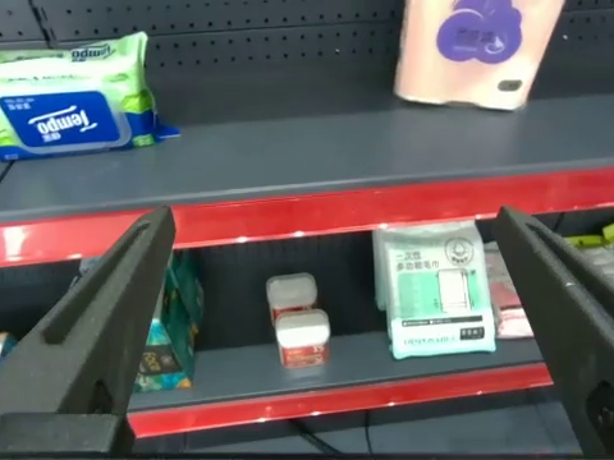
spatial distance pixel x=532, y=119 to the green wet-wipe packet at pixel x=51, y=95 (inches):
20.2
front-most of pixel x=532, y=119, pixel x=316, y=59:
pixel x=532, y=119
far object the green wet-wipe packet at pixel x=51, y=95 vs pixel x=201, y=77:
pixel x=201, y=77
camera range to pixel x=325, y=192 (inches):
15.5
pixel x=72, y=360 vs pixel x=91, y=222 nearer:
pixel x=72, y=360
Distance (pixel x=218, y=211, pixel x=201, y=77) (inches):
11.9
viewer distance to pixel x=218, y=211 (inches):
15.5
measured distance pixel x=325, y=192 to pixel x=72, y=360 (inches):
13.0
